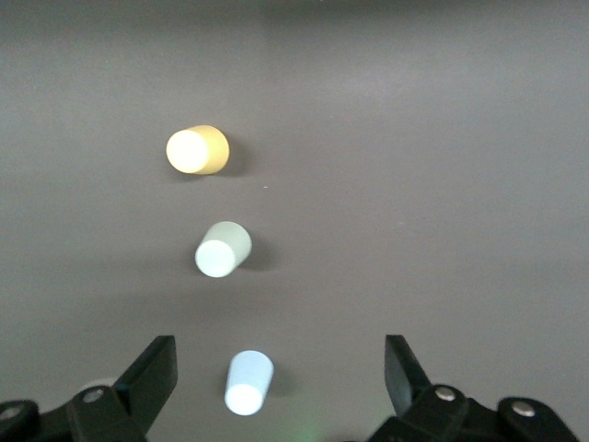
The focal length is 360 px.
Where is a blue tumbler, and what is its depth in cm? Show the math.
Position in the image: (248, 383)
Opposite edges: (238, 415), (256, 351)
Size in the image = √((256 - 238)² + (415 - 351)²) = 66 px
Real size ≈ 10.5 cm
Depth = focal length · real size / size in the image = 360 · 10.5 / 66 = 57.3 cm
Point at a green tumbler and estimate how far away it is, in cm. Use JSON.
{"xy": [223, 250], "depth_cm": 50.0}
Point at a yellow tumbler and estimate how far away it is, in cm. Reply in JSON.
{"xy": [196, 150], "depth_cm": 47.2}
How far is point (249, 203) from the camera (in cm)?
57.4
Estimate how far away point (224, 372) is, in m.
0.645
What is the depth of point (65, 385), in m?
0.655
